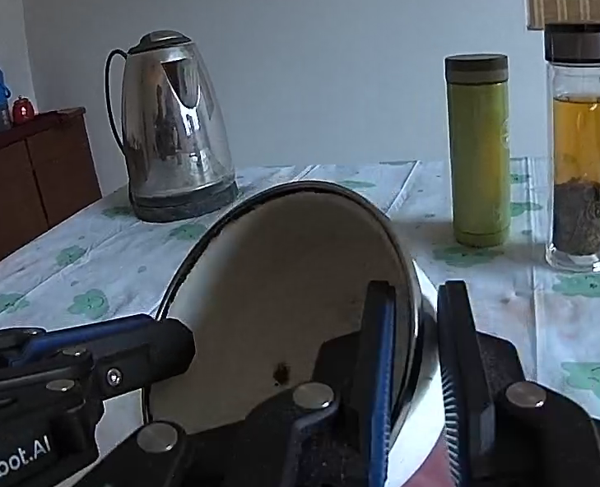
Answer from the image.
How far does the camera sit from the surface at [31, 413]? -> 0.086 metres
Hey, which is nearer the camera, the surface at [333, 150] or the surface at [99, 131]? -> The surface at [333, 150]
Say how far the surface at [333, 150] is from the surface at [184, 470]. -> 1.927 metres
